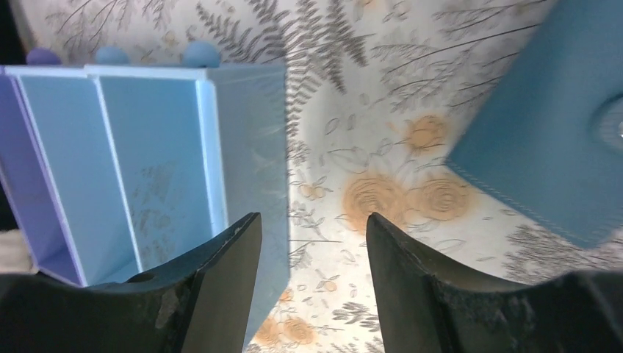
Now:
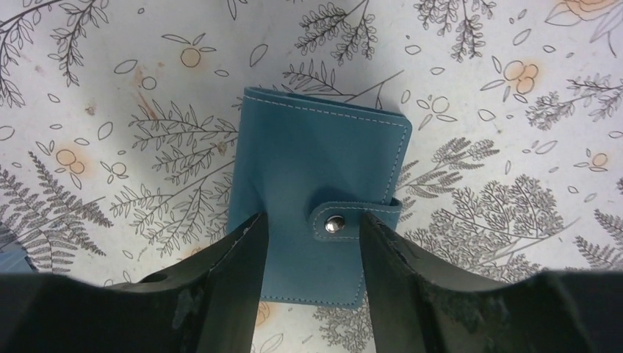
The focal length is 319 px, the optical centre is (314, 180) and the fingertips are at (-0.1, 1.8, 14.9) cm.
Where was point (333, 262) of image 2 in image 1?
[604, 173]
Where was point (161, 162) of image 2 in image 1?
[446, 11]
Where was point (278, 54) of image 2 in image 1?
out of view
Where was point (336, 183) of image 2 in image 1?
out of view
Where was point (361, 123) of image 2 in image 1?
out of view
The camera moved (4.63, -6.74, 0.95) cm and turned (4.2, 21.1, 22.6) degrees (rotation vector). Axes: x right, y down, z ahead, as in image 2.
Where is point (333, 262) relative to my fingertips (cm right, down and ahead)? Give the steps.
Match in image 1: (604, 173)
Lens distortion: small
Corrected for the turn = (604, 173) rotated by (-4.2, -21.1, -22.6) degrees = (424, 127)
Shift in y = 127 − 262 = -135 px
Pixels from centre = 127 − 180 = -53 px
Depth = (focal length × move down − pixels from centre × move ahead) ÷ shift = (319 × (-6.74) − (-53) × 0.95) ÷ (-135) = (-2150.06 − (-50.35)) ÷ (-135) = -2099.71 ÷ (-135) = 15.6 cm
Right of the camera = (x − centre x) × depth ÷ focal length = (333 − 314) × 15.6 ÷ 319 = 0.9 cm
Down from the camera = (y − centre y) × depth ÷ focal length = (262 − 180) × 15.6 ÷ 319 = 4.0 cm
From the fingertips = (right, down, depth) − fingertips = (0.9, 4.0, 15.6) − (-0.1, 1.8, 14.9) = (1.0, 2.2, 0.7) cm
If I closed now, would that point be between the fingertips? no
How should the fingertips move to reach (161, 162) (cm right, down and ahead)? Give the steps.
Match in image 1: (446, 11)
Lens distortion: small
Corrected for the turn = (446, 11) rotated by (-4.2, -21.1, -22.6) degrees = (259, 33)
Shift in y = 33 − 162 = -129 px
Pixels from centre = 33 − 180 = -147 px
Depth = (focal length × move down − pixels from centre × move ahead) ÷ shift = (319 × (-6.74) − (-147) × 0.95) ÷ (-129) = (-2150.06 − (-139.65)) ÷ (-129) = -2010.41 ÷ (-129) = 15.6 cm
Right of the camera = (x − centre x) × depth ÷ focal length = (161 − 314) × 15.6 ÷ 319 = -7.5 cm
Down from the camera = (y − centre y) × depth ÷ focal length = (162 − 180) × 15.6 ÷ 319 = -0.9 cm
From the fingertips = (right, down, depth) − fingertips = (-7.5, -0.9, 15.6) − (-0.1, 1.8, 14.9) = (-7.4, -2.7, 0.7) cm
If I closed now, would that point be between the fingertips? no
